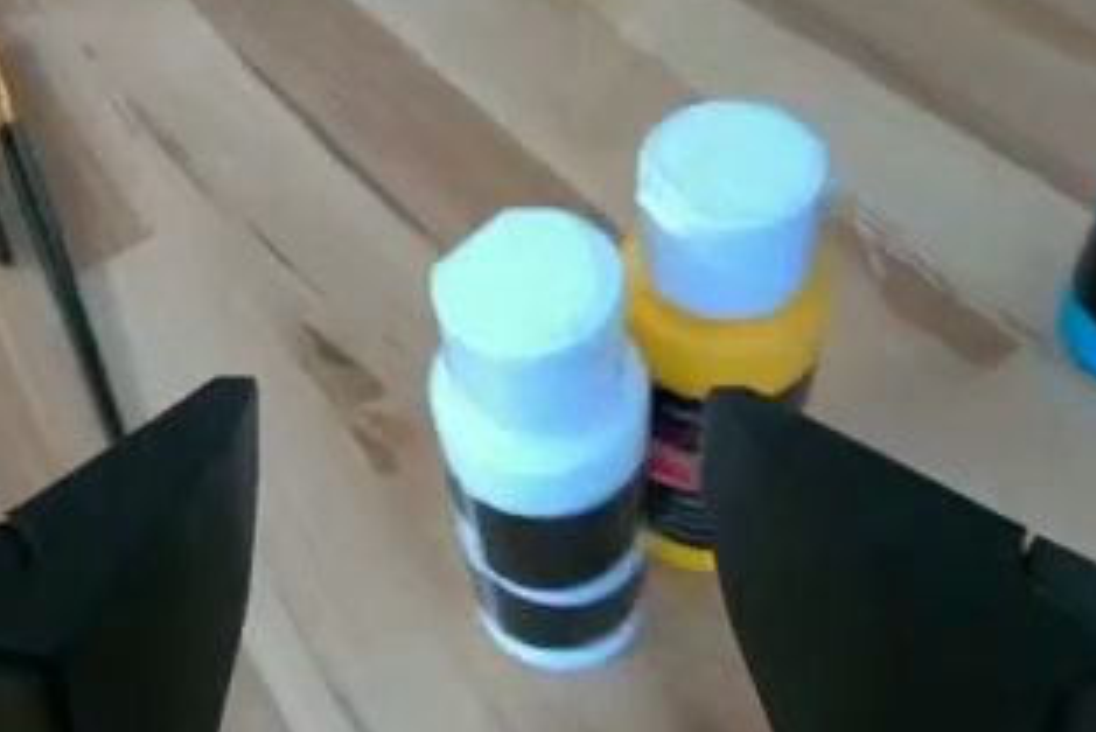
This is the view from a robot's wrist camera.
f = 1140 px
Prompt: Verify: width of the white-capped small bottle at [533, 373] > 7 centimeters? Reply YES or NO.
Response: NO

